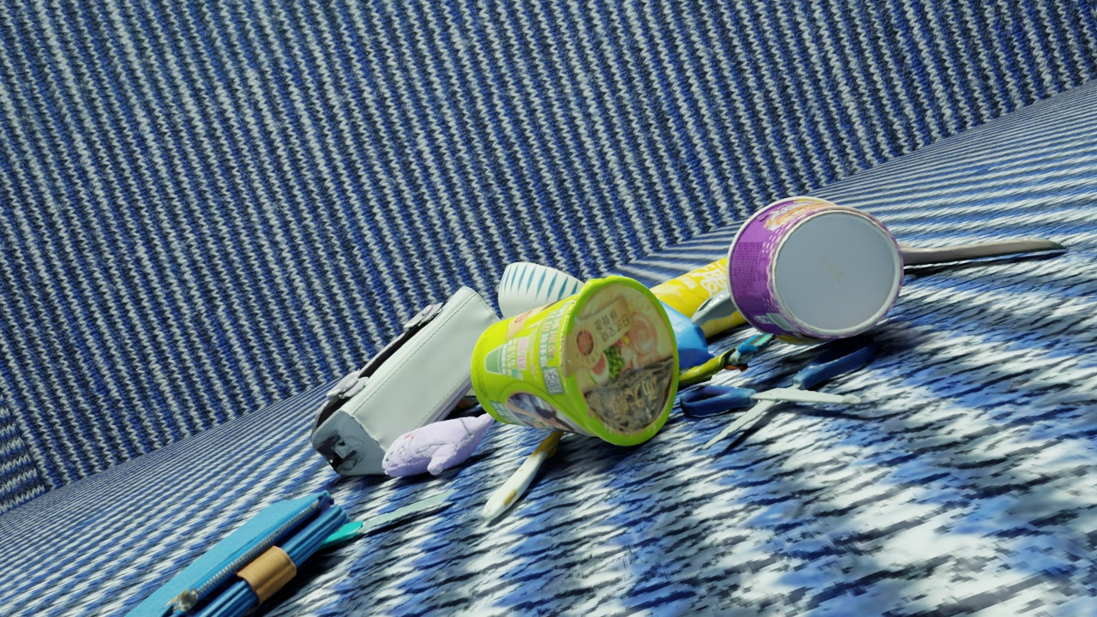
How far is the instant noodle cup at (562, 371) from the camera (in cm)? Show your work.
Edges: (471, 360), (678, 360)
Actual size ≈ 14.7 cm
Apparent size = 678 - 471 = 207 px
Focal length ≈ 790 px
Depth = focal length · actual size / apparent size = 790 · 14.7 / 207 = 56.1 cm
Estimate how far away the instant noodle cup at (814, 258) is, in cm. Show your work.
Edges: (728, 267), (903, 267)
Actual size ≈ 12.0 cm
Apparent size = 903 - 728 = 175 px
Depth = focal length · actual size / apparent size = 790 · 12.0 / 175 = 54.2 cm
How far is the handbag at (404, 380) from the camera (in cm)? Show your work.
Edges: (324, 457), (493, 310)
Actual size ≈ 23.4 cm
Apparent size = √((493 - 324)² + (457 - 310)²) = 224 px
Depth = focal length · actual size / apparent size = 790 · 23.4 / 224 = 82.5 cm
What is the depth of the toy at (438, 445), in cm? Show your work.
Edges: (381, 464), (494, 421)
Actual size ≈ 10.3 cm
Apparent size = √((494 - 381)² + (464 - 421)²) = 121 px
Depth = focal length · actual size / apparent size = 790 · 10.3 / 121 = 67.2 cm
